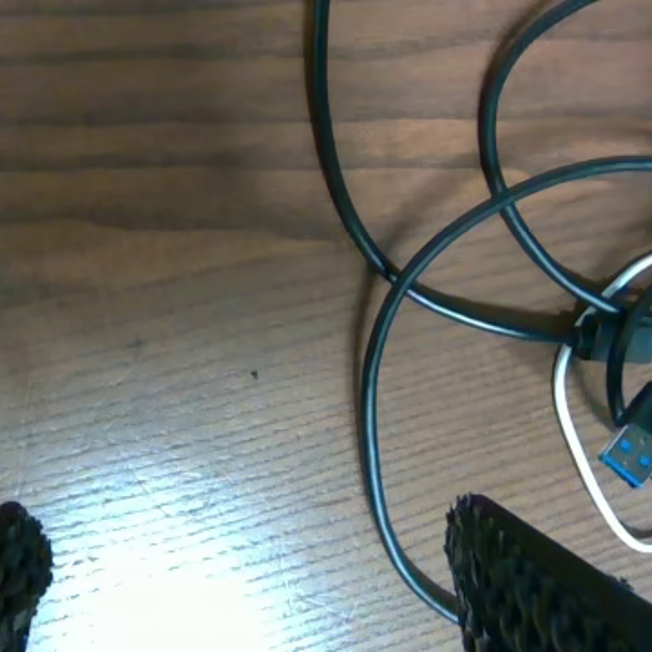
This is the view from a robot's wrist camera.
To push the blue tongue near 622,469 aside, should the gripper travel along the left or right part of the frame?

Right.

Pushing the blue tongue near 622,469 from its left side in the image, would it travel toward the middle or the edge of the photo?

The edge.

